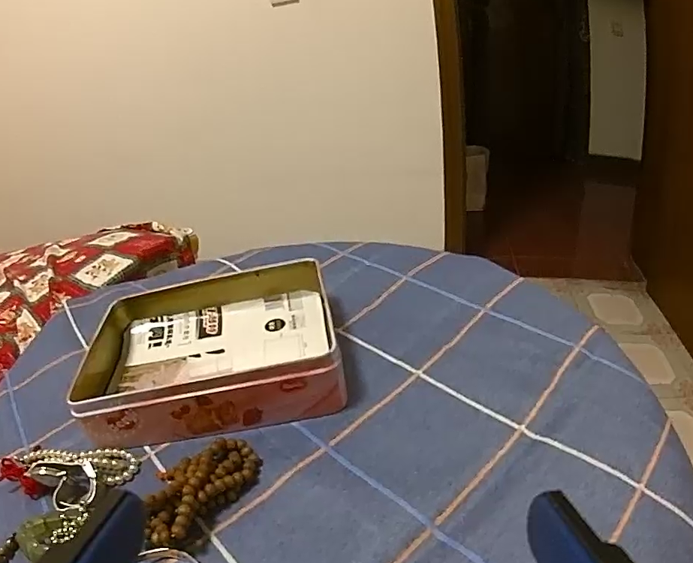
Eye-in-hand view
1. Of the two, the surface at (256, 51) and the surface at (408, 338), which one is farther back?
[1] the surface at (408, 338) [2] the surface at (256, 51)
2
2. How much deeper does the surface at (511, 106) sit in the image than the surface at (416, 502)?
[1] 115 cm [2] 54 cm [3] 245 cm
3
3. Is the surface at (121, 175) less than 70 cm away from where the picture was taken?
[1] Yes [2] No
2
4. How far is the surface at (564, 91) from me, looking through this camera?
[1] 257 cm [2] 417 cm [3] 159 cm [4] 674 cm
1
5. Between the surface at (121, 175) and the surface at (408, 338), how far is it?
[1] 156 cm [2] 306 cm
1
6. Could you work out the distance between the surface at (511, 106) and the surface at (416, 502)?
[1] 1379 cm [2] 637 cm [3] 294 cm
3
7. the surface at (593, 78) further than 500 cm from cam
[1] No [2] Yes
1
